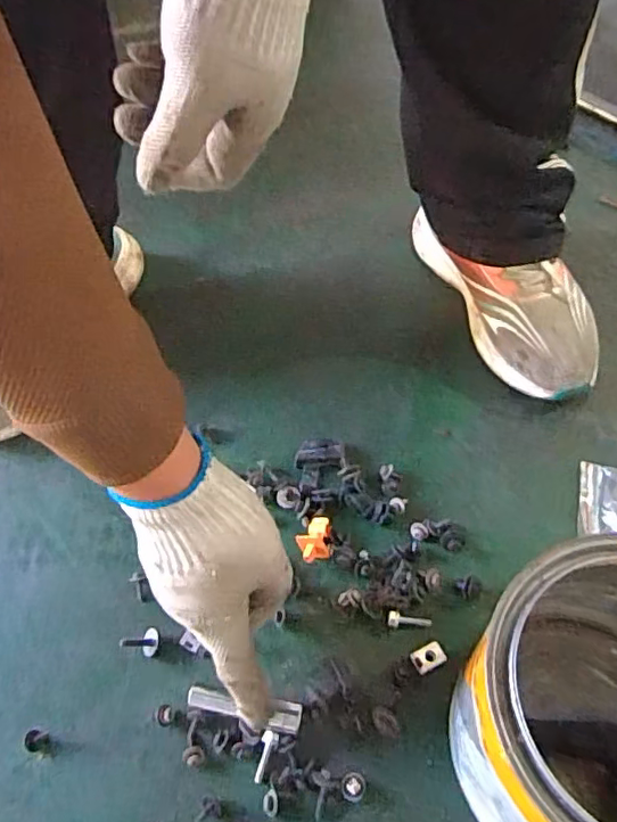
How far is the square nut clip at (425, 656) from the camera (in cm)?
45.9
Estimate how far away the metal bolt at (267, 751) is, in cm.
43.0
